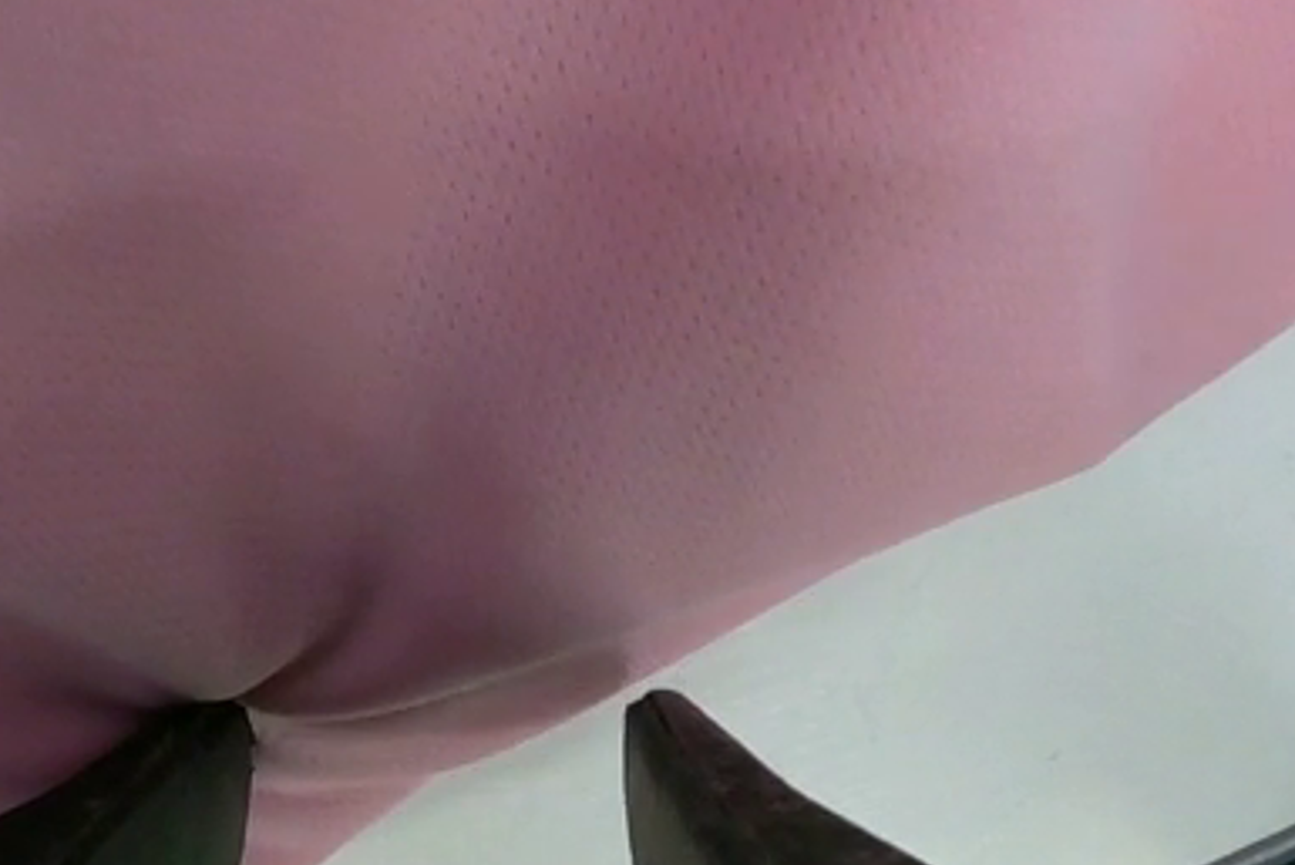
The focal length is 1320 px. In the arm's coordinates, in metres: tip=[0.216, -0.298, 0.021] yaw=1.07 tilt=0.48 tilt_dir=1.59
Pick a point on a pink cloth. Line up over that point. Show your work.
Pink cloth: at (52, 233)
Where the gripper would land: (418, 707)
Offset right in the picture ~ -0.028 m
Offset up in the picture ~ 0.061 m
Picture right, in the arm's axes = (cos(yaw), sin(yaw)) = (cos(1.07), sin(1.07)) = (0.480, 0.877)
Picture up, in the arm's axes = (-sin(yaw), cos(yaw)) = (-0.877, 0.480)
Move = offset right * picture right + offset up * picture up = -0.028 * (0.480, 0.877) + 0.061 * (-0.877, 0.480) = (-0.067, 0.005) m
Goal = tip + move = (0.216, -0.298) + (-0.067, 0.005) = (0.149, -0.293) m
Length of the move = sqrt((-0.067)**2 + 0.005**2) = 0.067 m
Lined up to begin with (within 0.02 m)? 0.067 >= 0.02, so no
